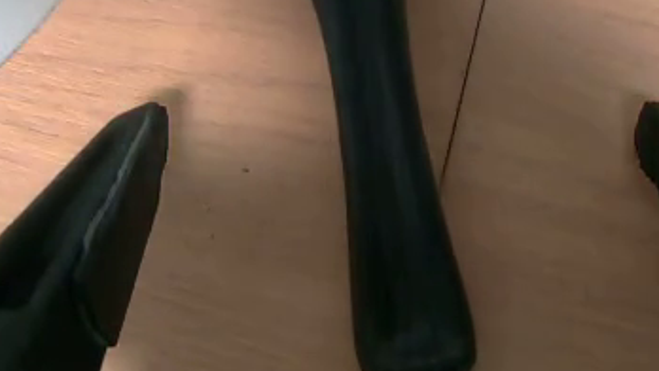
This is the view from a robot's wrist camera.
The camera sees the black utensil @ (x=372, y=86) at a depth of 13.4cm.
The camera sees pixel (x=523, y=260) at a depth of 13.8cm.
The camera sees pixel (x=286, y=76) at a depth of 14.7cm.
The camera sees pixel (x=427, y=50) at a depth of 14.8cm.
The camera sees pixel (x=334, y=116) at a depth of 14.5cm.
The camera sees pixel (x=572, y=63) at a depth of 14.4cm.
